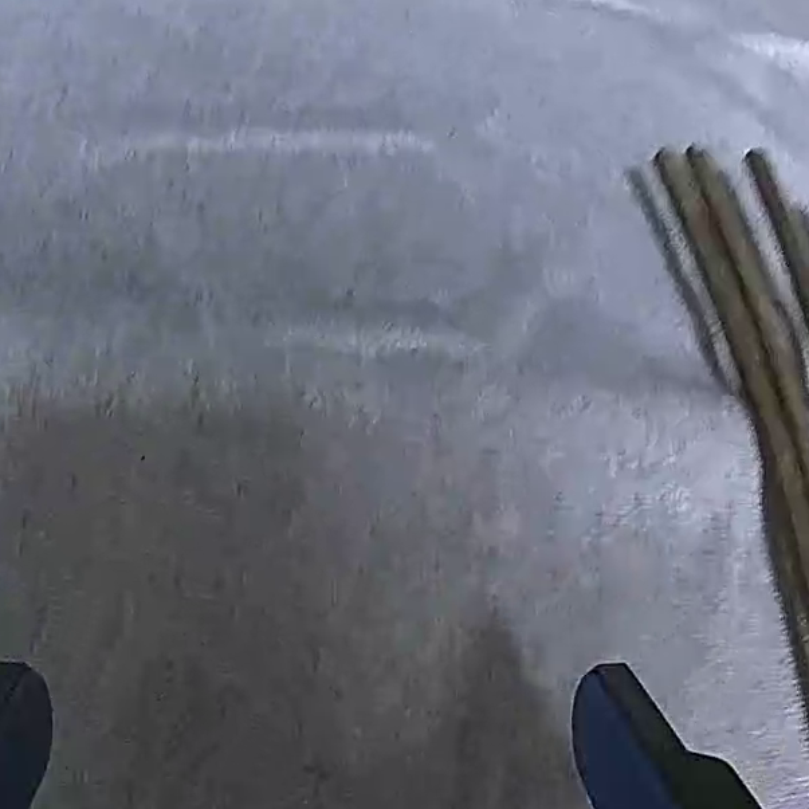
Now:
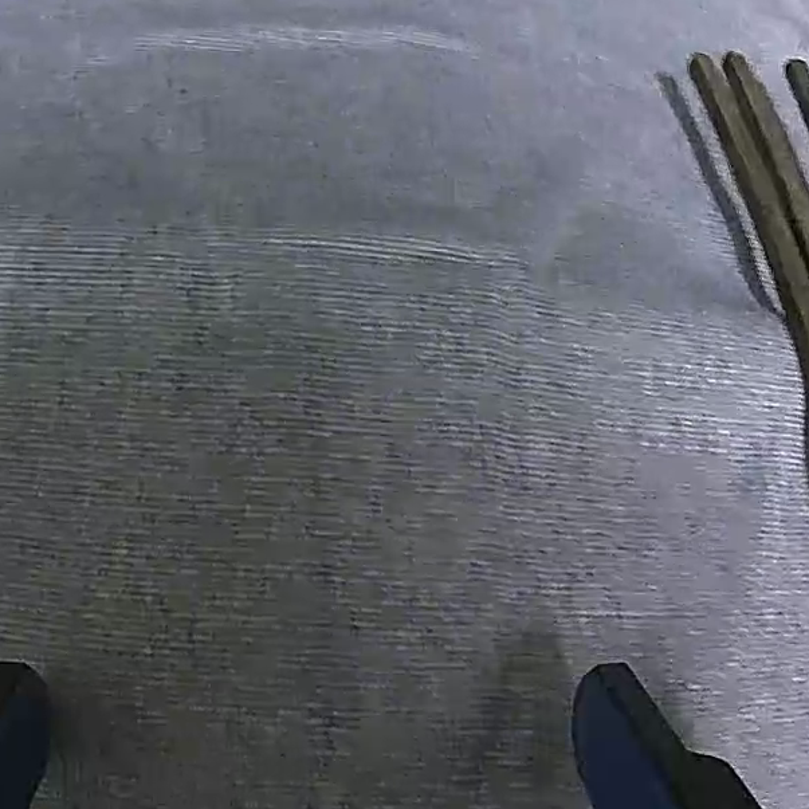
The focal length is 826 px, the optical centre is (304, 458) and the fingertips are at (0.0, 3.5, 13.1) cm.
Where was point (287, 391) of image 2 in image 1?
[277, 472]
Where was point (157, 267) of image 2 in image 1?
[158, 358]
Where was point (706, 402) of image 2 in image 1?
[666, 480]
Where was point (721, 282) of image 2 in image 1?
[681, 367]
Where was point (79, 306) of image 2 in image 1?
[87, 393]
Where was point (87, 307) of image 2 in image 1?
[95, 394]
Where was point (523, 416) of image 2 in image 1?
[495, 495]
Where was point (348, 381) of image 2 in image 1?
[332, 463]
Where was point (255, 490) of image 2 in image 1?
[246, 561]
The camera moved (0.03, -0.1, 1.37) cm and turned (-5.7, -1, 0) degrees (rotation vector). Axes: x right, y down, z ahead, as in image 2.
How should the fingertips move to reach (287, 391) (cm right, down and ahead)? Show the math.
Match in image 1: (277, 472)
Lens distortion: small
With the camera's turn undone = (277, 472) rotated by (5.7, 1, 0) degrees = (291, 390)
Parallax in x = 291 - 287 = 4 px, too small to triangulate
Depth ≈ 14.6 cm
Right of the camera = (x - centre x) × depth / focal length = (287 - 304) × 14.6 / 826 = -0.3 cm
Down from the camera = (y - centre y) × depth / focal length = (391 - 458) × 14.6 / 826 = -1.2 cm
From the fingertips = (right, down, depth) - fingertips = (-0.3, -1.2, 14.6) - (0.0, 3.5, 13.1) = (-0.3, -4.7, 1.5) cm
Between the fingers? no
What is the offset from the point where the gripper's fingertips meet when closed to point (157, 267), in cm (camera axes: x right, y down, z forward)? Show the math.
Match in image 1: (158, 358)
Lens distortion: too large to triangulate
Depth ≈ 15.3 cm
Right of the camera = (x - centre x) × depth / focal length = (157 - 304) × 15.3 / 826 = -2.7 cm
Down from the camera = (y - centre y) × depth / focal length = (267 - 458) × 15.3 / 826 = -3.5 cm
From the fingertips = (right, down, depth) - fingertips = (-2.7, -3.5, 15.3) - (0.0, 3.5, 13.1) = (-2.7, -7.0, 2.2) cm
Between the fingers? no
